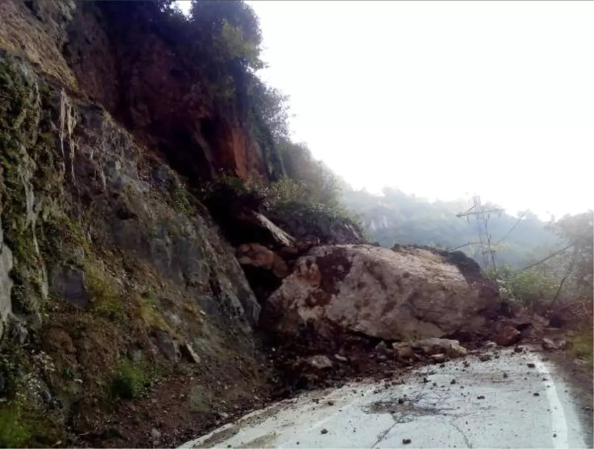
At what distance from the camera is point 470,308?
11602mm

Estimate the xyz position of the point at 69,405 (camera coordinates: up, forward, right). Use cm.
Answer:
(-225, 592, -283)

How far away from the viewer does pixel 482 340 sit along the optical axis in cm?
1067

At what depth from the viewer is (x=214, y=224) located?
42.3ft

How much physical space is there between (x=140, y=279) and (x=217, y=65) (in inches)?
366

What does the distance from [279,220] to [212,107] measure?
4.29m

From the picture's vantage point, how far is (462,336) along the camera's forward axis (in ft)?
35.9

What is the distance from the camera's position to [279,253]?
13.1 meters

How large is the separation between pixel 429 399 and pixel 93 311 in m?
5.05

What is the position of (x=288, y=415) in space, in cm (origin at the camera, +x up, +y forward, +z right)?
(-271, 680, -12)

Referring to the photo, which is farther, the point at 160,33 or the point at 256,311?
the point at 160,33

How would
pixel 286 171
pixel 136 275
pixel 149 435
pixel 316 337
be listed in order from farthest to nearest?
pixel 286 171 > pixel 316 337 > pixel 136 275 > pixel 149 435

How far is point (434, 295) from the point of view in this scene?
1164 cm

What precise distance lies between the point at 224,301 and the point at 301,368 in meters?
2.43

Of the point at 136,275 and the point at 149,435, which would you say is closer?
the point at 149,435

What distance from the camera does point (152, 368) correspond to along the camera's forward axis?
7398mm

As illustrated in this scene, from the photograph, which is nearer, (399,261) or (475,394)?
(475,394)

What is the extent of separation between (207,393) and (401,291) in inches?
227

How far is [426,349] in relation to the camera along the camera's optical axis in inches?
387

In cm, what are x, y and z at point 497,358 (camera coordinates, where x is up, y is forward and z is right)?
(-242, 862, 363)

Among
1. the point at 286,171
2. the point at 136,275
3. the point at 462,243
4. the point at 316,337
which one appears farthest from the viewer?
the point at 462,243

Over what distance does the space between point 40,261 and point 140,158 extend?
5228mm

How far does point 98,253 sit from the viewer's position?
27.9 feet
